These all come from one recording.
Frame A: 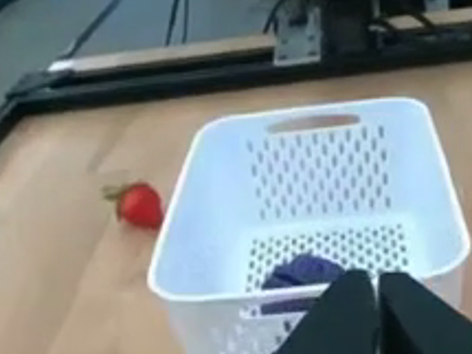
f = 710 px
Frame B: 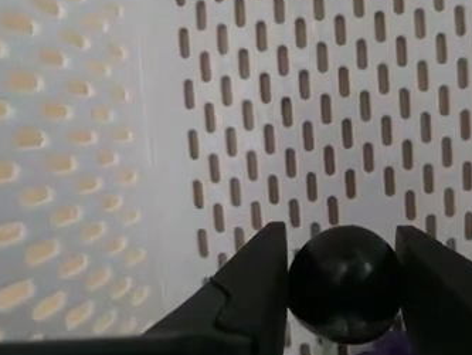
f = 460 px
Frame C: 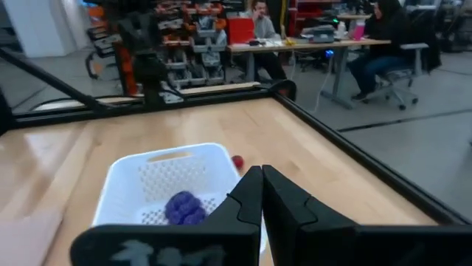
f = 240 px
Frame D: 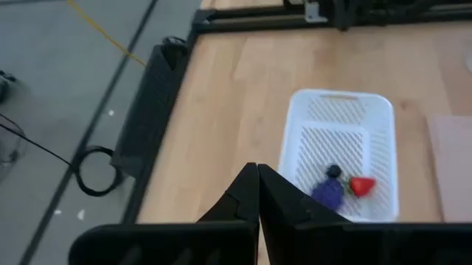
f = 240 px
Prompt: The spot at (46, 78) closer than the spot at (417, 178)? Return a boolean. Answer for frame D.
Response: false

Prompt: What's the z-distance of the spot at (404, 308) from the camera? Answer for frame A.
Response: 8.9 centimeters

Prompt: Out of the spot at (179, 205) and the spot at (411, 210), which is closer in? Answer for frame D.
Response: the spot at (411, 210)

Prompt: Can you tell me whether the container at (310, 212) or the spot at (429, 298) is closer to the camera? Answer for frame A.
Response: the spot at (429, 298)

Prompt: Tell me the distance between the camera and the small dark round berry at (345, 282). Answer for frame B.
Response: 8.9 centimeters

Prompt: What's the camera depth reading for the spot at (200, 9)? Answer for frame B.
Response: 13.3 centimeters

